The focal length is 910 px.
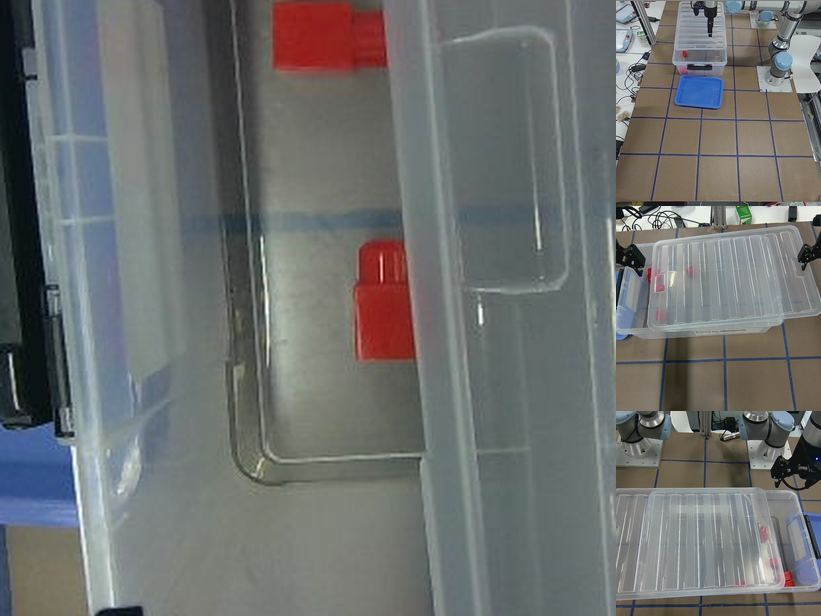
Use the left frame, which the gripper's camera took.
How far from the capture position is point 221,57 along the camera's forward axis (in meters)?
0.459

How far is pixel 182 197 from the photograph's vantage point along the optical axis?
40.9 centimetres

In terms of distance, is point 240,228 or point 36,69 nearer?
point 36,69

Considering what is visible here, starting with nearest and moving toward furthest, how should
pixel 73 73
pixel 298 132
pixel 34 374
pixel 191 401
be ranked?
pixel 73 73 → pixel 34 374 → pixel 191 401 → pixel 298 132

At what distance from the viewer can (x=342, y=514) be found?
490 mm

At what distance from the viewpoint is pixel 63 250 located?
12.07 inches

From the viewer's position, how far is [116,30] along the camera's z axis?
0.334 metres

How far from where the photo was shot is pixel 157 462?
372 mm

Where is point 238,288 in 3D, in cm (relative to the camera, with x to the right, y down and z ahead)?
(-3.6, -1.0, 47.6)

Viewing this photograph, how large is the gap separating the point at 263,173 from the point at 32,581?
0.840ft

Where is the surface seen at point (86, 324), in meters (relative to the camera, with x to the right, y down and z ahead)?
(-0.074, 0.006, 0.308)

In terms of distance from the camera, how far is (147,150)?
36.2 centimetres

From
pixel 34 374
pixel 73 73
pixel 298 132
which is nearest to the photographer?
pixel 73 73

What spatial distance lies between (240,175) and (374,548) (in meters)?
0.211

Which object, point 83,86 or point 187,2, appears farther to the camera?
point 187,2

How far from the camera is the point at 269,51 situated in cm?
45.6

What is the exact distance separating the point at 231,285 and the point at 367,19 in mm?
151

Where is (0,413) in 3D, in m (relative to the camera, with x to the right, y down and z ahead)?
(-0.112, 0.038, 0.339)

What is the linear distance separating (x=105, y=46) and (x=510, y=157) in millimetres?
221

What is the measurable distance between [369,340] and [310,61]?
0.438ft

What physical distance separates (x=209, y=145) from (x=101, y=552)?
0.707 feet

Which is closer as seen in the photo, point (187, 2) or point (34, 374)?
point (34, 374)

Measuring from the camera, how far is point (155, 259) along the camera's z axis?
36.6 cm
